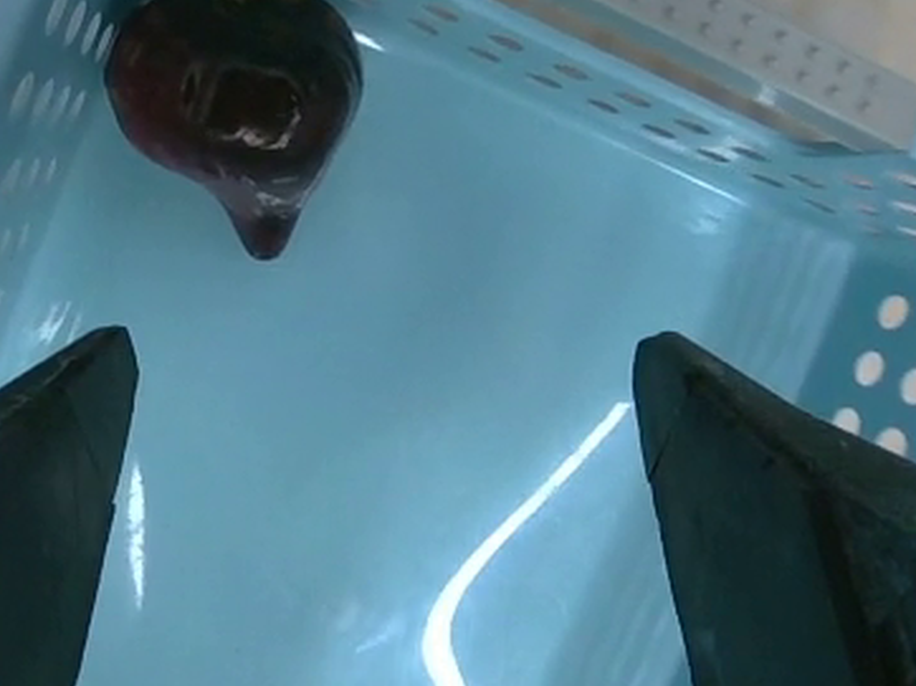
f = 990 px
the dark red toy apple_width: 5 cm
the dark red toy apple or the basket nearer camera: The dark red toy apple
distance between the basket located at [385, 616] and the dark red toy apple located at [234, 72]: 14 cm
